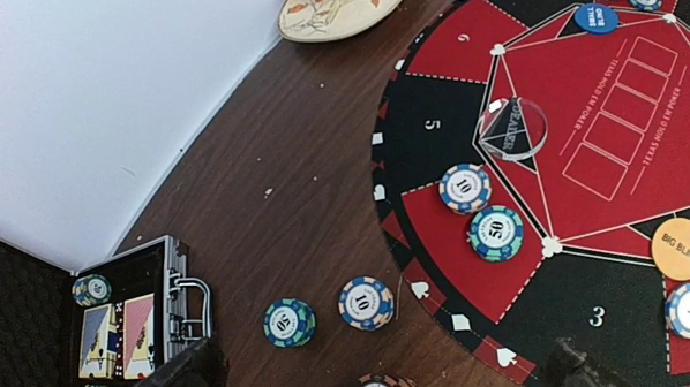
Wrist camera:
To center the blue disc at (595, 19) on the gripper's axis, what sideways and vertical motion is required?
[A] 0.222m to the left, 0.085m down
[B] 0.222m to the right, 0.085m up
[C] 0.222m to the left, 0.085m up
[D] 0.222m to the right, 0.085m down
B
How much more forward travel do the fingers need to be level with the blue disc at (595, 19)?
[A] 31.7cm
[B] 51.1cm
A
